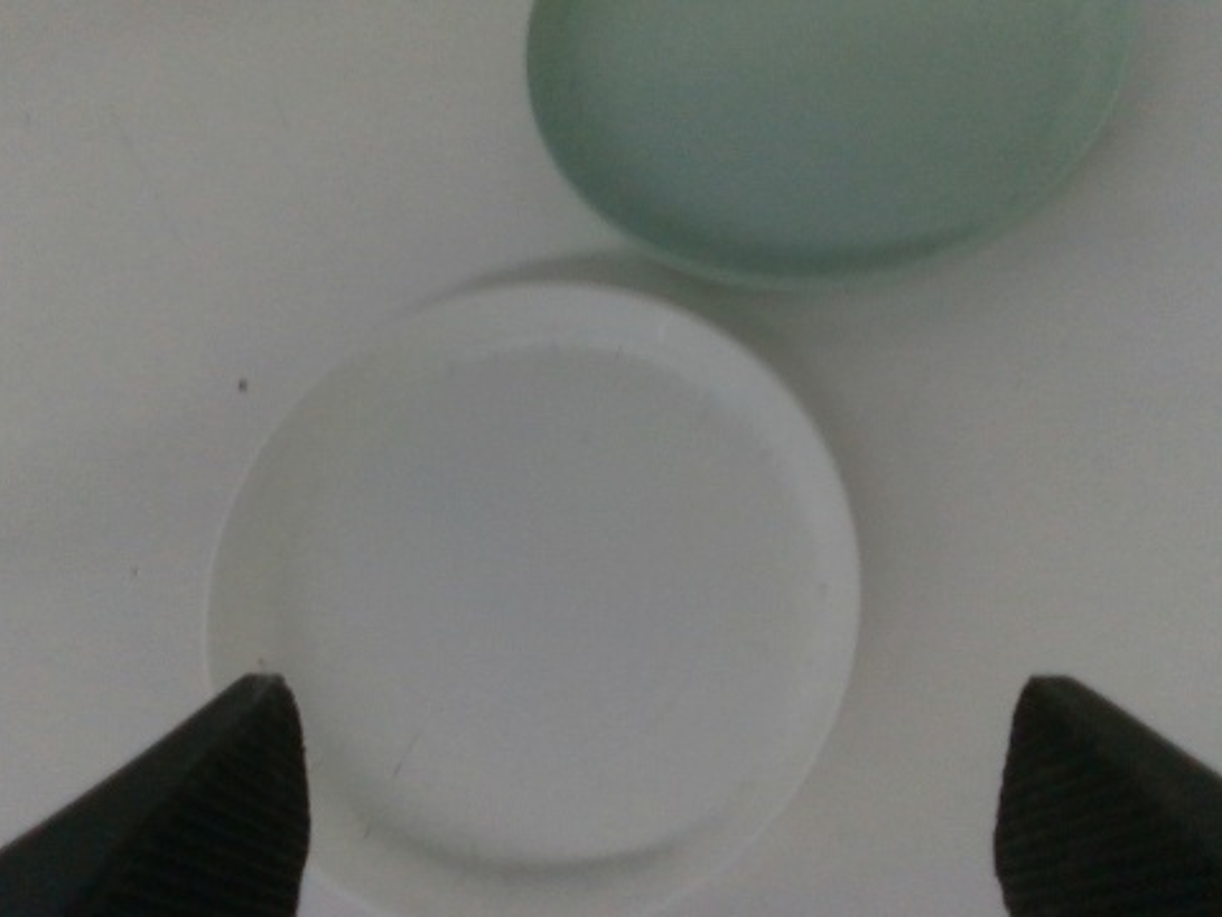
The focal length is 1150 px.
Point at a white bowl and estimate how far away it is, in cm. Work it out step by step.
Pixel: (540, 587)
Edge pixels: (210, 599), (859, 599)
Size in the image = 859 - 210 = 649 px
Physical size ~ 18.9 cm
Distance = focal length * physical size / size in the image = 1150 * 18.9 / 649 = 33.5 cm
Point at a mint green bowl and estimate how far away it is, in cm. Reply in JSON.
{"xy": [823, 123], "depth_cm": 36.1}
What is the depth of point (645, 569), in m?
0.332
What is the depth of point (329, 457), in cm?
35.6
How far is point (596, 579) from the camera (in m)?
0.334
